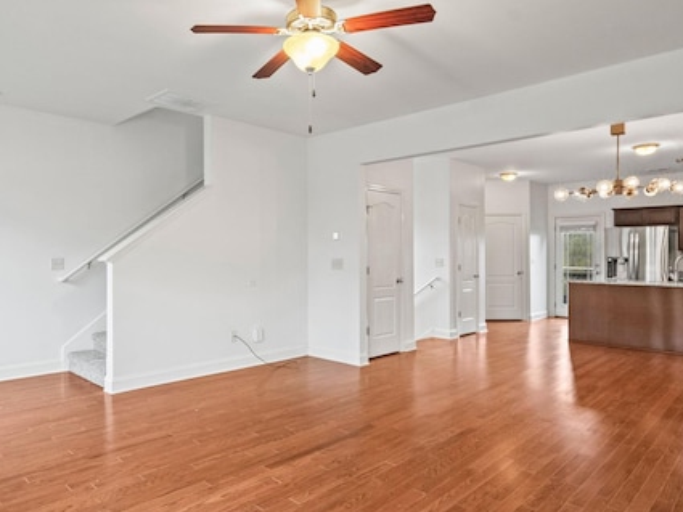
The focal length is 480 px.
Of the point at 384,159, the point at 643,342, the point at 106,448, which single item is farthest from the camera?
the point at 643,342

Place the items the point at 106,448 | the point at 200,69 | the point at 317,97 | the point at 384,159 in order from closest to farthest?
1. the point at 106,448
2. the point at 200,69
3. the point at 317,97
4. the point at 384,159

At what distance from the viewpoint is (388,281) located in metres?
6.75

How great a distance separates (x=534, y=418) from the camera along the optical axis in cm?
429

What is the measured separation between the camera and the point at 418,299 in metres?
8.20

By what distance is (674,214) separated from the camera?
9.92 m

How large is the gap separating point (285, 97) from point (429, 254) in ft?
14.7

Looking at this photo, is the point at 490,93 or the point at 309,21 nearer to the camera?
the point at 309,21

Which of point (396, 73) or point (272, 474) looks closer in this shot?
point (272, 474)

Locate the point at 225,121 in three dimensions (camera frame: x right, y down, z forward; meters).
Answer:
(-1.38, -1.60, 5.55)

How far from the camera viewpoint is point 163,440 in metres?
3.46

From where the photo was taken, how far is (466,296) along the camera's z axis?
8839mm

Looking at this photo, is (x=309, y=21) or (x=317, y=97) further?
(x=317, y=97)

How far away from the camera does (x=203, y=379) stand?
5191mm

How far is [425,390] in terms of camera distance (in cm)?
504

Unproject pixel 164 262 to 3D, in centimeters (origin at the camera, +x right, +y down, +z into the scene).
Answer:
(-192, 7, 502)

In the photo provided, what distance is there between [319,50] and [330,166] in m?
3.70

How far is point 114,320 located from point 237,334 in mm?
1526

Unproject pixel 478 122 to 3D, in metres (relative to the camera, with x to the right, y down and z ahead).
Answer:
(1.33, -1.33, 4.98)

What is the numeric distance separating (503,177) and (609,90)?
225 inches

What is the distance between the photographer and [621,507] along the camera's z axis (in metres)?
2.85

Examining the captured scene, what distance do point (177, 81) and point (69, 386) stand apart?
3.28 m

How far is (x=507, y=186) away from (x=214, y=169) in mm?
7295
